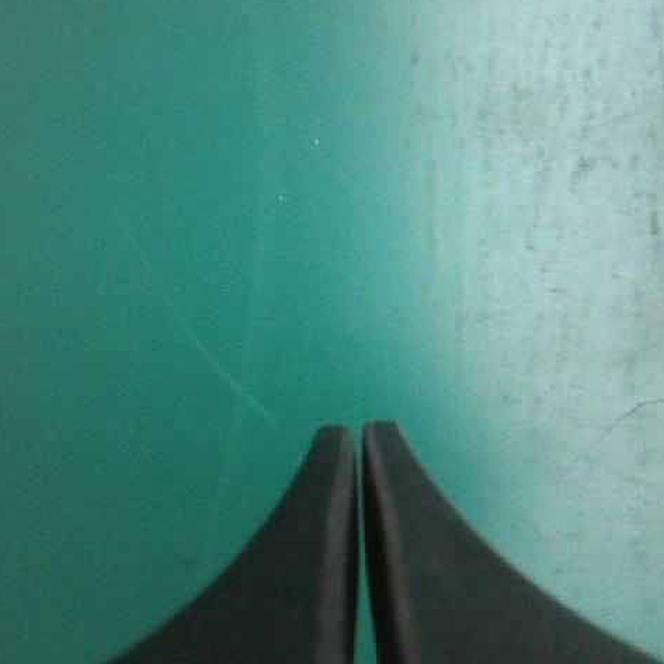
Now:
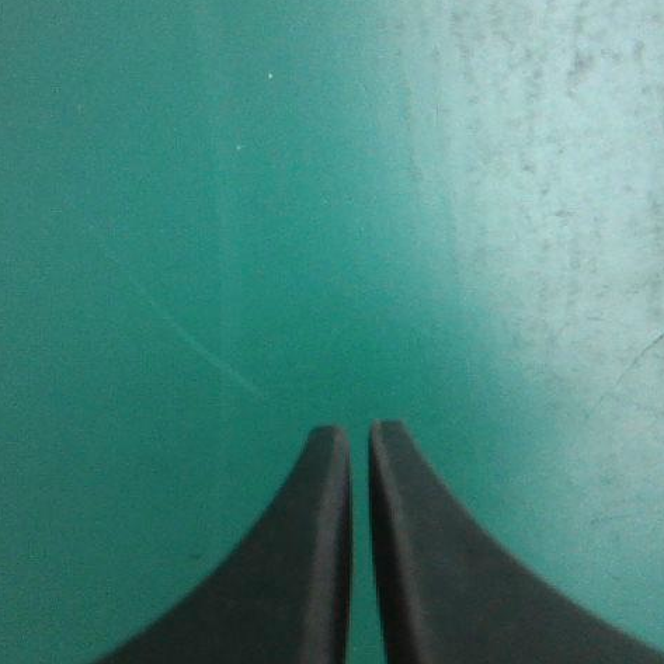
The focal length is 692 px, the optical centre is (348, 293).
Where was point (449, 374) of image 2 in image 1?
[443, 420]
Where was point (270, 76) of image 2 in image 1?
[316, 140]
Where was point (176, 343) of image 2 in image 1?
[198, 362]
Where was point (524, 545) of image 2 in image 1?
hidden
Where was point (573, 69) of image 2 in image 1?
[577, 169]
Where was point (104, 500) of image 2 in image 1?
[108, 501]
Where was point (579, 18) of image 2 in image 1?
[585, 128]
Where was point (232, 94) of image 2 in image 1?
[280, 151]
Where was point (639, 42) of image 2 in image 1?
[635, 155]
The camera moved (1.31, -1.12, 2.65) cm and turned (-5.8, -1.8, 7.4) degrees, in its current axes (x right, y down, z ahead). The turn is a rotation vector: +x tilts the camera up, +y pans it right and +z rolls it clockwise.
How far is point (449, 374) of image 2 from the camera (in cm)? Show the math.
In image 1: (443, 420)
Lens distortion: small
Corrected for the turn = (443, 420) rotated by (5.8, 1.8, -7.4) degrees = (475, 335)
Shift in y = 335 - 374 = -39 px
Pixels from centre = 335 - 293 = 42 px
Depth = (focal length * move down - pixels from centre * move ahead) / shift = (692 * (-1.12) - 42 * 2.65) / (-39) = (-775.04 - 111.3) / (-39) = -886.34 / (-39) = 22.7 cm
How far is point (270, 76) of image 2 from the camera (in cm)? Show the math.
In image 1: (316, 140)
Lens distortion: small
Corrected for the turn = (316, 140) rotated by (5.8, 1.8, -7.4) degrees = (313, 69)
Shift in x = 313 - 270 = 43 px
Pixels from centre = 313 - 348 = -35 px
Depth = (focal length * move right - pixels from centre * move ahead) / shift = (692 * 1.31 - (-35) * 2.65) / 43 = (906.52 - (-92.75)) / 43 = 999.27 / 43 = 23.2 cm
